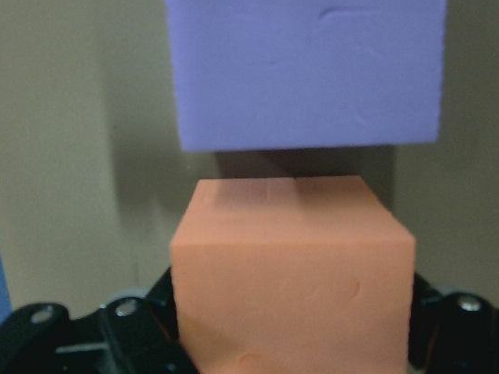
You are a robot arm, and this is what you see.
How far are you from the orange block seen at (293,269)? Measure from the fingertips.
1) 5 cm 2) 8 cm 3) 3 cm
1
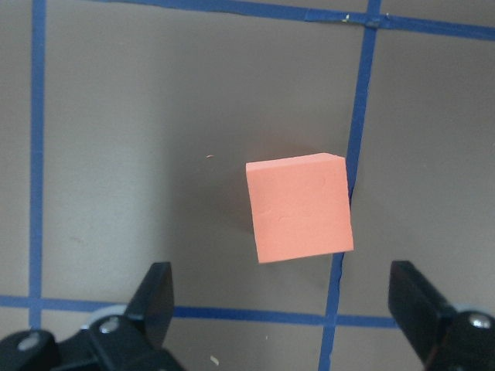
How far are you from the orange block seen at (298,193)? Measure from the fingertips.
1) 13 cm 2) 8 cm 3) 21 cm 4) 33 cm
2
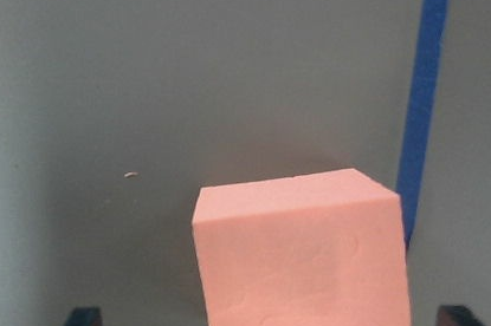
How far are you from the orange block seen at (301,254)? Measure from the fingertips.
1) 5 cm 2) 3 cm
1
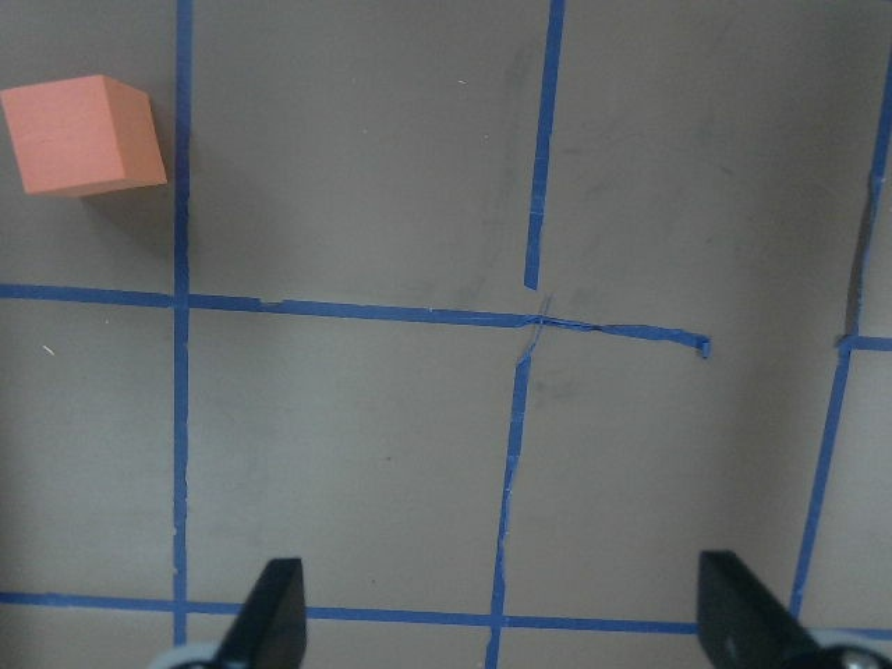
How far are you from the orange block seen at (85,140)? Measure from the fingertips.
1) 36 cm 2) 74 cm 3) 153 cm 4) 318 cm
1
